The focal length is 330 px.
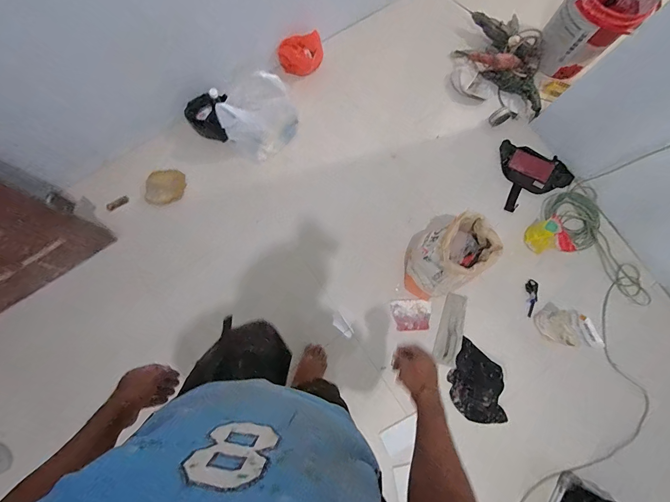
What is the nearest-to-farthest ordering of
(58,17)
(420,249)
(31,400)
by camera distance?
(58,17) → (420,249) → (31,400)

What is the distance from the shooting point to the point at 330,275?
1488 mm

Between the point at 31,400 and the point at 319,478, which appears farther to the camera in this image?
the point at 31,400

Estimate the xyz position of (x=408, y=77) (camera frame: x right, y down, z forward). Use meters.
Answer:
(0.369, -0.870, 1.621)

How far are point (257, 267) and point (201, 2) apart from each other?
3.308 ft

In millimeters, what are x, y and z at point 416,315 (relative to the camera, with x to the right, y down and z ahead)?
(344, 270, 1361)

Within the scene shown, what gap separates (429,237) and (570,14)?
3.642 feet

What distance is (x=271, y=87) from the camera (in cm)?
127.5

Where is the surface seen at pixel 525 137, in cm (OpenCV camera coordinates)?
(88.8, -52.8, 150.2)

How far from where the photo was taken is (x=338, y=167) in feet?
4.826

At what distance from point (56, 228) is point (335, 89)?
4.429 ft

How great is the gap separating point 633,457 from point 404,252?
1217mm

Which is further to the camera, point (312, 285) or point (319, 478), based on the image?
point (312, 285)

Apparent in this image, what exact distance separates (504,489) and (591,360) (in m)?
0.629

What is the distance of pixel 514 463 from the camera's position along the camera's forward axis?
1346 millimetres

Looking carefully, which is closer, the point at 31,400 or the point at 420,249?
the point at 420,249

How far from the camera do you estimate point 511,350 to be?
1.504 meters

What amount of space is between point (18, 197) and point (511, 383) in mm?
2031

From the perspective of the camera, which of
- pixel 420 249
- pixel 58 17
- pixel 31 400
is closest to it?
pixel 58 17

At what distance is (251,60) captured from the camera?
142.7 cm

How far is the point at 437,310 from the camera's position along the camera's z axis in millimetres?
1342

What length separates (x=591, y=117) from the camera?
52.38 inches

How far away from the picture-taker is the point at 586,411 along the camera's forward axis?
1.265 metres
